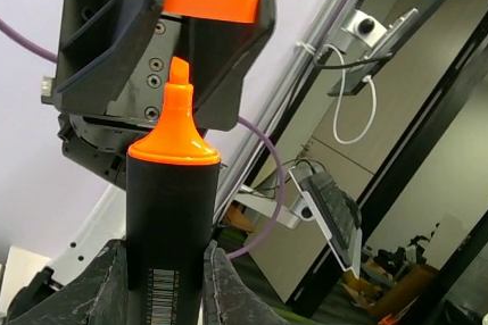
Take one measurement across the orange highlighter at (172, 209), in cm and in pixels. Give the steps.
Actual size ≈ 2.7 cm
Edges: (126, 204), (213, 214)
Apparent size = √((213 − 126)² + (214 − 204)²) = 88 px
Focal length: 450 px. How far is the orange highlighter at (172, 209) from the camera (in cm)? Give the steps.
Distance from the camera = focal length × actual size / apparent size = 450 × 2.7 / 88 = 13.8 cm
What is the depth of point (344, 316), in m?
4.007
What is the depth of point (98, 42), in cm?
17.1
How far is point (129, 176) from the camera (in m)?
0.133
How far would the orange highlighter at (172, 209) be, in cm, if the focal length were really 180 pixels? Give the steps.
Distance from the camera = focal length × actual size / apparent size = 180 × 2.7 / 88 = 5.5 cm
